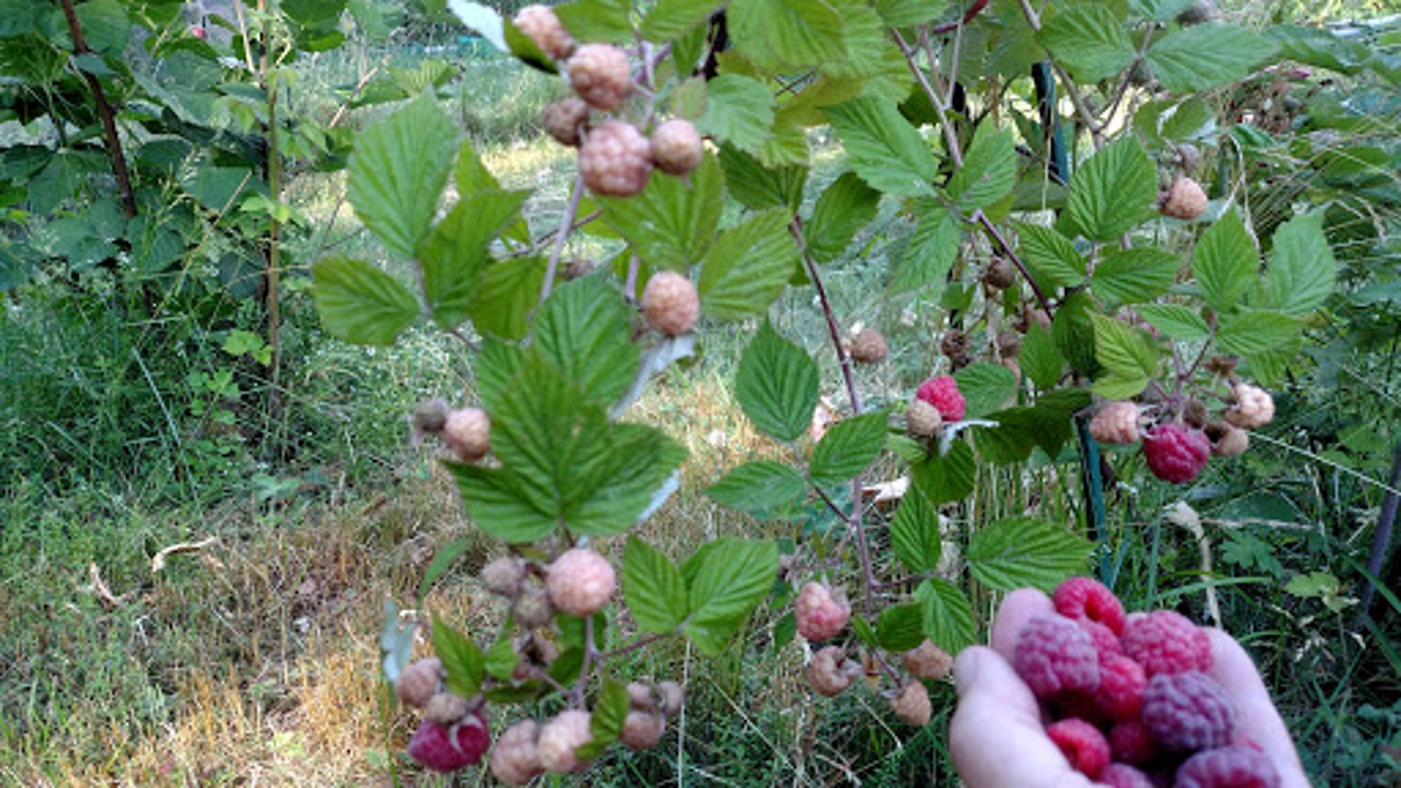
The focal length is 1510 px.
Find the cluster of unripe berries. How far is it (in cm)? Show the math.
Location: (1186, 433)
Edges: (1095, 439), (1273, 417)
Size in pixels = √((1273 − 1095)² + (439 − 417)²) = 179 px
Physical size ≈ 5.6 cm
Distance from the camera = focal length × physical size ÷ size in pixels = 1510 × 5.6 ÷ 179 = 47.2 cm
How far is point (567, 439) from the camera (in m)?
0.32
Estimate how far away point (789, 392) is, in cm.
48.1
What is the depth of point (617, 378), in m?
0.34
